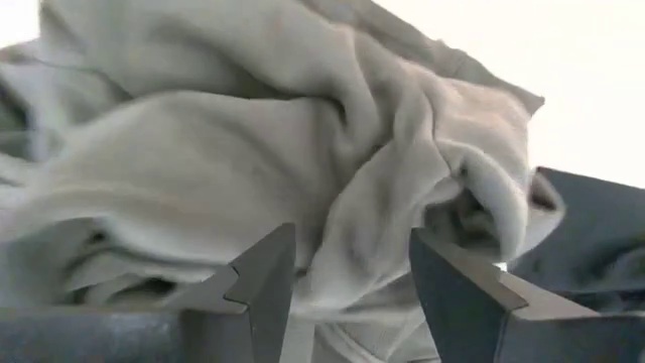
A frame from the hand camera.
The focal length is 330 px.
Alignment to the black fabric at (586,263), two components please: lateral and vertical. Measure in metres. Reply in plain English.
Answer: 0.194 m to the right and 0.091 m down, then it's aligned.
How much reach is still needed along the approach axis to get level with the black fabric? Measure in metres. Tell me briefly.
Answer: 0.118 m ahead.
